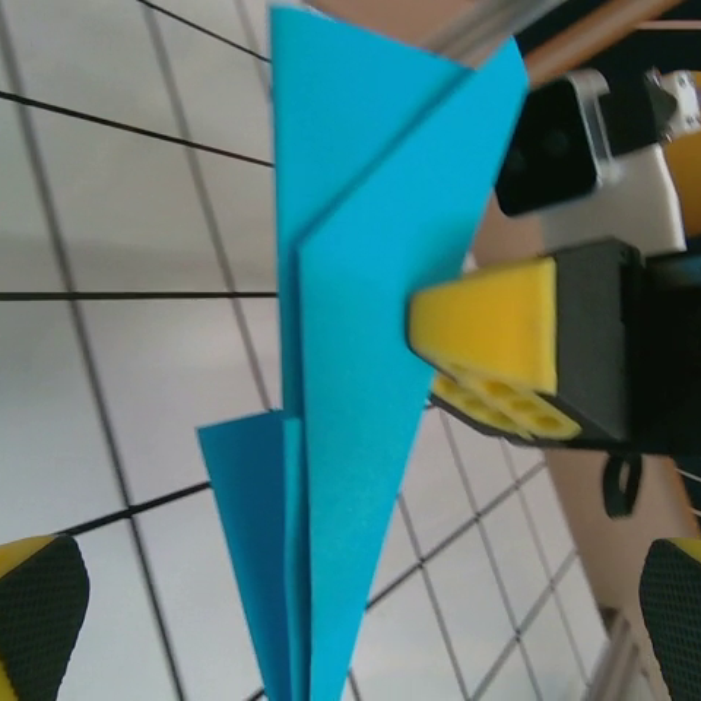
The along-axis distance from the fingertips to the paper plane at (x=358, y=380) works out to 0.05 meters.
